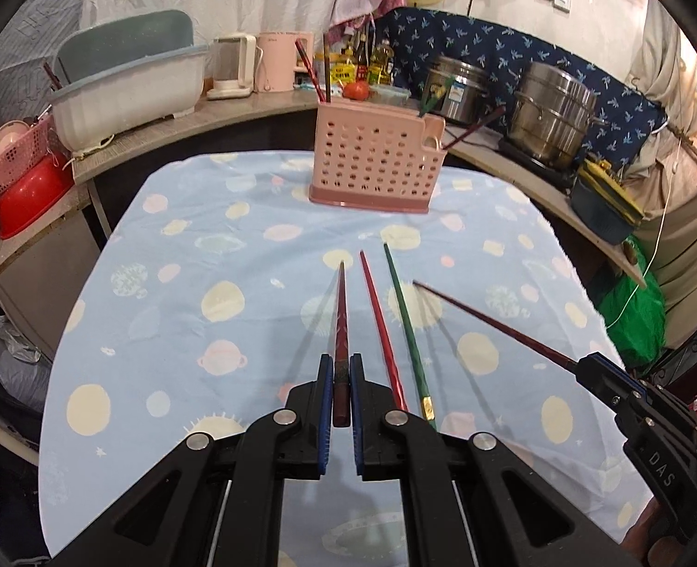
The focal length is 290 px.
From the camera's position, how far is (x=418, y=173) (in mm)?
376

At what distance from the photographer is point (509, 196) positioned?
0.500m

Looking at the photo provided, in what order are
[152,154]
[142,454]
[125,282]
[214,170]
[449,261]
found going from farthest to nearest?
[152,154]
[214,170]
[449,261]
[125,282]
[142,454]

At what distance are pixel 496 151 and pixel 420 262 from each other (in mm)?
716

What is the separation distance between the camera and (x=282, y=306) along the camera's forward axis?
0.892 ft

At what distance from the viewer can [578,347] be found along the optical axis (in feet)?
0.895

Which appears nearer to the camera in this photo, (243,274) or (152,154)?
(243,274)

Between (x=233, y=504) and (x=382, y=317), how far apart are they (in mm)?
245

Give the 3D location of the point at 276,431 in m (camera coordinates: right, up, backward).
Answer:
(-0.019, -0.039, -0.066)

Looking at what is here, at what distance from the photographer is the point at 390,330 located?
0.270m

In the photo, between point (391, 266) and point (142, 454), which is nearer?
point (142, 454)

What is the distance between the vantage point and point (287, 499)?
15.5 centimetres

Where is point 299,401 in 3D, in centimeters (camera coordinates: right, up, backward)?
(-1.6, -3.8, -8.6)

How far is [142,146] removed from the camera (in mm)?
400

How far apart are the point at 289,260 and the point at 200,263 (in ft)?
0.342

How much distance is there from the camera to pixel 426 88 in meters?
0.870

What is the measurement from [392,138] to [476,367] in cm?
28.9

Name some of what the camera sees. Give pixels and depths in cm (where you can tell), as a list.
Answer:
- dark red chopstick [342,311]
- counter [179,311]: 24.6 cm
